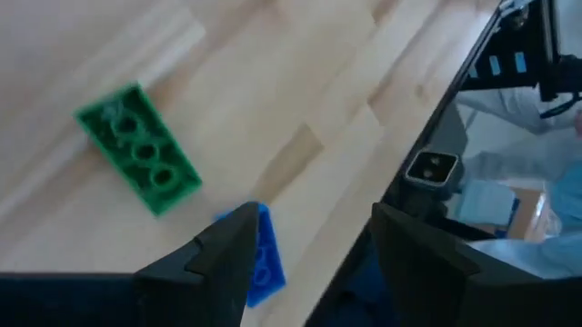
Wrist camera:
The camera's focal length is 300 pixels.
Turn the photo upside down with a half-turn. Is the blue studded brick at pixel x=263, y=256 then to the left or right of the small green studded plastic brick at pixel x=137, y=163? left
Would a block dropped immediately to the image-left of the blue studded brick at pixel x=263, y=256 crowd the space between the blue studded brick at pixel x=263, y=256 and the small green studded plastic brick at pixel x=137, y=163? yes
